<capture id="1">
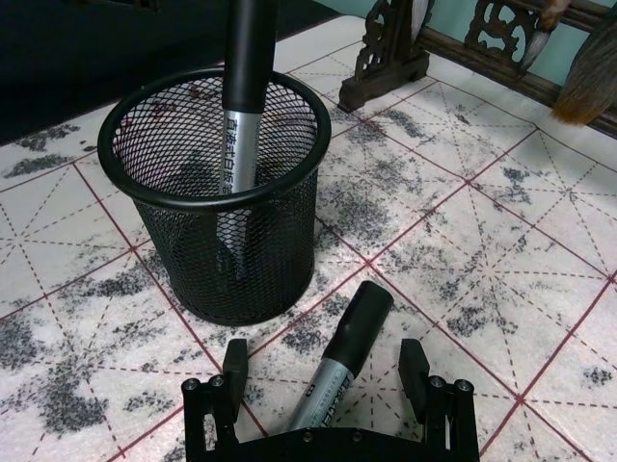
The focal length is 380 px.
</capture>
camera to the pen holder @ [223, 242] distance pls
It's about 0.144 m away.
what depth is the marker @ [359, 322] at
0.179 m, roughly.
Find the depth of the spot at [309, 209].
The camera is 0.169 m from the spot at [309, 209].
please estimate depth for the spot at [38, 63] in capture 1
Estimated at 0.353 m.
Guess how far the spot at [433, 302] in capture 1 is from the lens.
About 0.205 m from the camera.
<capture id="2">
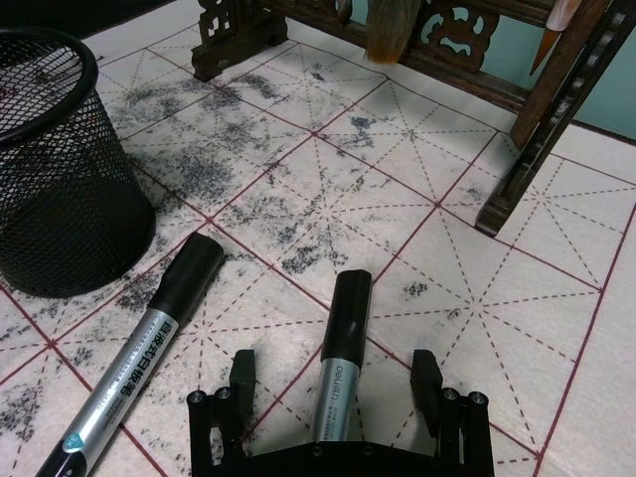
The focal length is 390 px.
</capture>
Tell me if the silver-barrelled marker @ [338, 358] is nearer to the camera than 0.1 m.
no
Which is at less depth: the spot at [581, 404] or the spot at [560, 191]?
The spot at [581, 404] is nearer the lens.
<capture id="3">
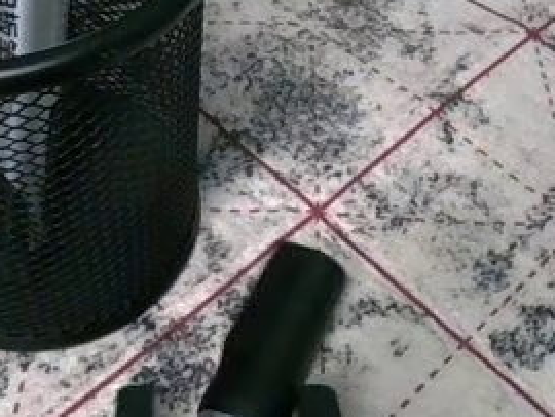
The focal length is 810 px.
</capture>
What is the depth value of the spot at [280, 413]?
0.176 m from the camera.
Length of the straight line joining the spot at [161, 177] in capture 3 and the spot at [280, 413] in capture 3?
Straight line: 0.056 m.
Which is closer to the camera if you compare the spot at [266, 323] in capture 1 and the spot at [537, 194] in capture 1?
The closer one is the spot at [266, 323] in capture 1.
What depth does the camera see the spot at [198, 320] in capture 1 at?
Approximately 0.197 m.
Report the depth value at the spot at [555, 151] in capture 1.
0.285 m.
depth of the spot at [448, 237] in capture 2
0.227 m or so.
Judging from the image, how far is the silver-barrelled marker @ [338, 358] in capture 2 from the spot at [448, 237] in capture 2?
Straight line: 0.104 m.
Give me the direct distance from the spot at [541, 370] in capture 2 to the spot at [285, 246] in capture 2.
Straight line: 0.140 m.
